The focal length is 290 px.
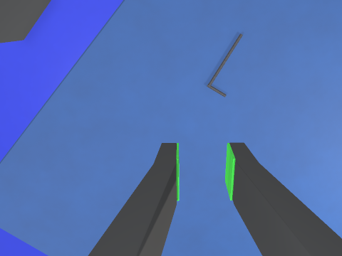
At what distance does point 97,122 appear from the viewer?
0.44 meters

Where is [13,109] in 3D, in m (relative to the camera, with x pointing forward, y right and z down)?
(1.309, -0.691, -0.080)

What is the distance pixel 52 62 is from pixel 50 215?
0.89m

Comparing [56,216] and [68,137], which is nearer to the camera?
[68,137]

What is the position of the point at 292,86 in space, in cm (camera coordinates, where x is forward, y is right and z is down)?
(41.9, 18.1, -6.2)

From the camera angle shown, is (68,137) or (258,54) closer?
(258,54)

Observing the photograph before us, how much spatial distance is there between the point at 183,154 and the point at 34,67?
1.02 meters

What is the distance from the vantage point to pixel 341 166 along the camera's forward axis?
46.4cm

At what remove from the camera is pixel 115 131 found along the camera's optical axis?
449 millimetres

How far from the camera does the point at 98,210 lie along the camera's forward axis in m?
0.50

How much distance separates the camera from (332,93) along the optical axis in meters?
0.42

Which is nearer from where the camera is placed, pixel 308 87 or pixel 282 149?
pixel 308 87

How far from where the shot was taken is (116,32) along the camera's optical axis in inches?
15.68

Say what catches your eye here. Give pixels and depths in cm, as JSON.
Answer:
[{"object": "hex key", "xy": [221, 67], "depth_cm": 40.8}]

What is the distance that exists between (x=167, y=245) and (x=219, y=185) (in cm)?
15.2

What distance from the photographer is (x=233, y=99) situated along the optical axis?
1.403 ft

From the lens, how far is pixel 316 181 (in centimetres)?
47.5

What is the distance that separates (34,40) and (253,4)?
42.23 inches
